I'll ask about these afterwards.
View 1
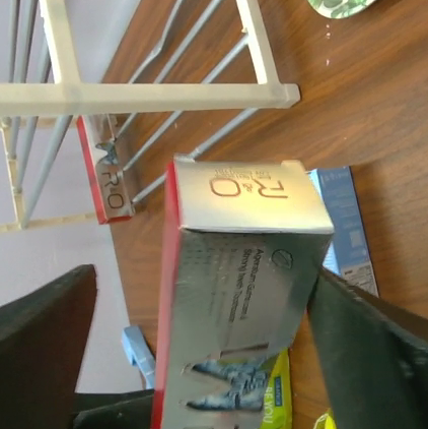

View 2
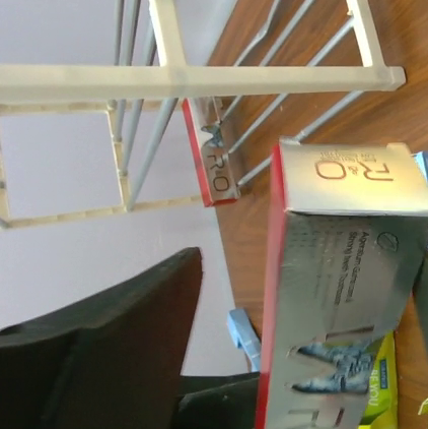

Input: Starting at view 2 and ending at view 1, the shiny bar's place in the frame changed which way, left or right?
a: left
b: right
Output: a: left
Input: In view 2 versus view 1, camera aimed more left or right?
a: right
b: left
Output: b: left
